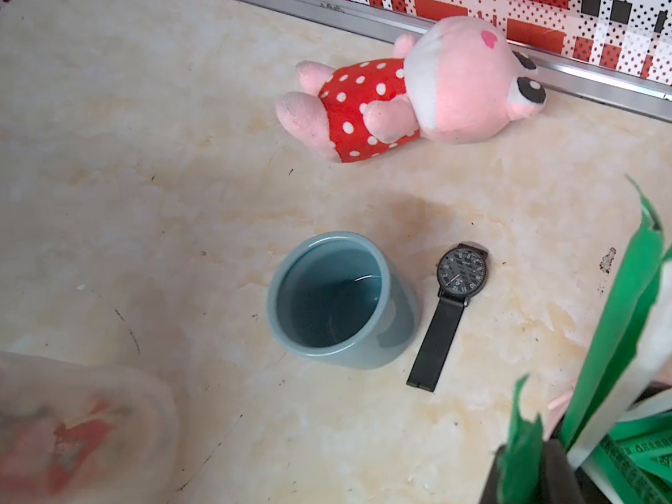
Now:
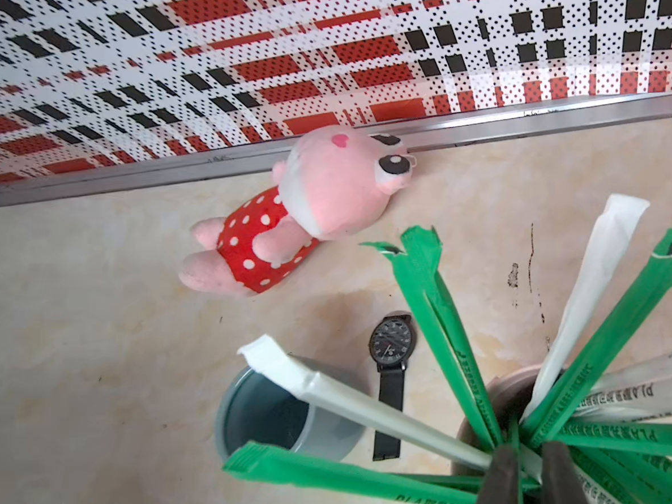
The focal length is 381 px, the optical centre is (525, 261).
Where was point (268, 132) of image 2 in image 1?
[391, 1]
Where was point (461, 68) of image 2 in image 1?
[622, 19]
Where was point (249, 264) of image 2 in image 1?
[348, 128]
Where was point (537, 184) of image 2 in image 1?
[662, 176]
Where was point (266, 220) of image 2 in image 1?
[381, 89]
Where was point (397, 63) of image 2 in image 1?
out of view
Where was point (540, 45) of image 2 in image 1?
out of view
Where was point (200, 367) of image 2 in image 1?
[256, 211]
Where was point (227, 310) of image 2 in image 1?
[300, 165]
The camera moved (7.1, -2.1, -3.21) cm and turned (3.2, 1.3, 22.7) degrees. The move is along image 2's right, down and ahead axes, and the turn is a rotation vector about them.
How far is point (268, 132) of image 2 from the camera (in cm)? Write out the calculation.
Match in image 1: (391, 1)
Lens distortion: small, but non-square pixels can throw off triangulation
Depth ≈ 49.1 cm
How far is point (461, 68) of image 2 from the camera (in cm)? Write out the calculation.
Match in image 1: (622, 19)
Lens distortion: small, but non-square pixels can throw off triangulation
Depth ≈ 42.4 cm
